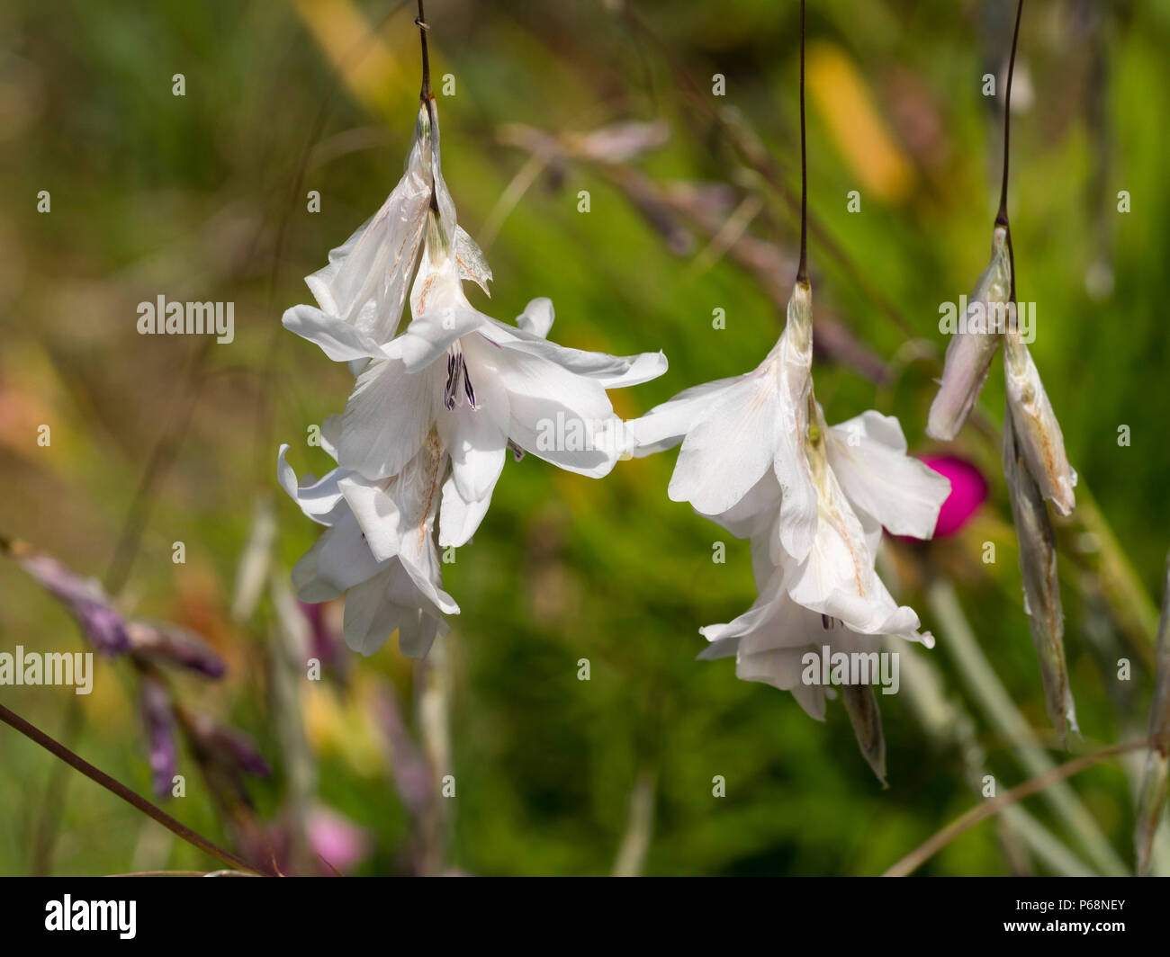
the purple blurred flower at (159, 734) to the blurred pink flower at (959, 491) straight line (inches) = 5.3
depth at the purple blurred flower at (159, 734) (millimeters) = 232
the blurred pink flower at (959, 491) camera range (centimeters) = 26.6
